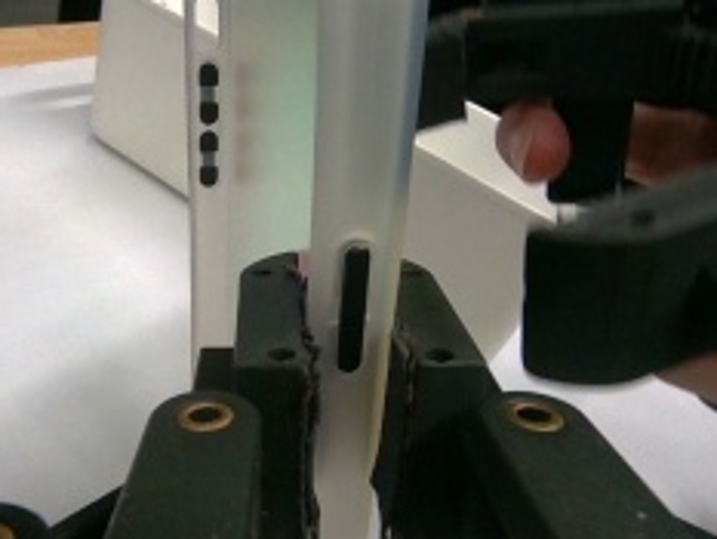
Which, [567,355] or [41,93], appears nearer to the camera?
[567,355]

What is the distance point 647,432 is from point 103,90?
34.4 cm

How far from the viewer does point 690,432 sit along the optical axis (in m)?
0.385

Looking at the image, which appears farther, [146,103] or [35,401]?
[146,103]

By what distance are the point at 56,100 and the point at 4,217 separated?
138 millimetres

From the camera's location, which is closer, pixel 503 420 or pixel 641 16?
pixel 503 420

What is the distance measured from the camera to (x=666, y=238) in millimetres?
75

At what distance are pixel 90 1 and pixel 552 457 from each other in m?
1.526

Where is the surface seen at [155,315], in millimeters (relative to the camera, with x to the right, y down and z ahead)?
(-89, 20, 282)

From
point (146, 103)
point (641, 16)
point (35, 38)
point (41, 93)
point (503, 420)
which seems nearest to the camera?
point (503, 420)

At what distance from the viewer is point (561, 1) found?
16.3cm

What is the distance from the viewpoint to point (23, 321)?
0.248 meters

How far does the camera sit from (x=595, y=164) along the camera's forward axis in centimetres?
16.5

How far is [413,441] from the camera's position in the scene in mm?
74

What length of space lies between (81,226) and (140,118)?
0.243 feet

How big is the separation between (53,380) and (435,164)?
175 millimetres

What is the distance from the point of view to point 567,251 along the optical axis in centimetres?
7.6

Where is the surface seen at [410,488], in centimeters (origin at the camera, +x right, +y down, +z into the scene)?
(0.6, 2.5, 7.6)

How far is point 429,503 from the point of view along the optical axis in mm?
76

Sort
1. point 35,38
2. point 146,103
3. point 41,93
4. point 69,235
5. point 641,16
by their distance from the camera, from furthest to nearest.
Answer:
point 35,38
point 41,93
point 146,103
point 69,235
point 641,16

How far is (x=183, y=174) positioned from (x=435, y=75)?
0.230 metres

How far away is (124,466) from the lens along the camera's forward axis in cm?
21.7

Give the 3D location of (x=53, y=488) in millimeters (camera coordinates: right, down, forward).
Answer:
(-97, 70, 199)
